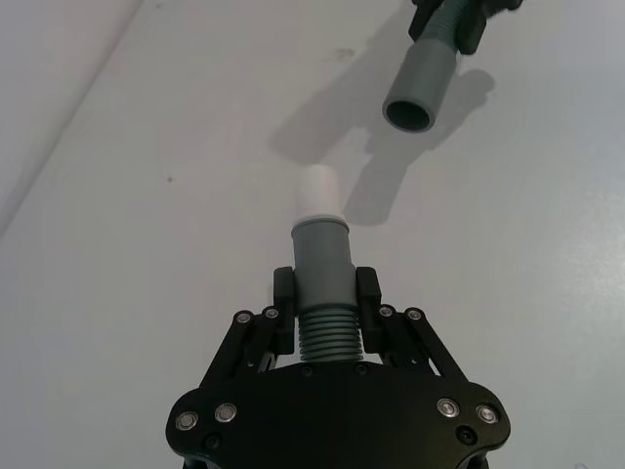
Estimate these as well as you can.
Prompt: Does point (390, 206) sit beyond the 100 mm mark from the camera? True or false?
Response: True.

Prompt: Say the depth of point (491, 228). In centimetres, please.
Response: Approx. 26.2 cm.

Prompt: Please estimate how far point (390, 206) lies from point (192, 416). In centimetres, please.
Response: Approx. 22.0 cm.

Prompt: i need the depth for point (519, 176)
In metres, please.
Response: Approx. 0.279 m.

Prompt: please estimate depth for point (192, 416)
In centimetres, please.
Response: Approx. 9.7 cm.

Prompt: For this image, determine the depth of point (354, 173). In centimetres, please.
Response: Approx. 31.1 cm.

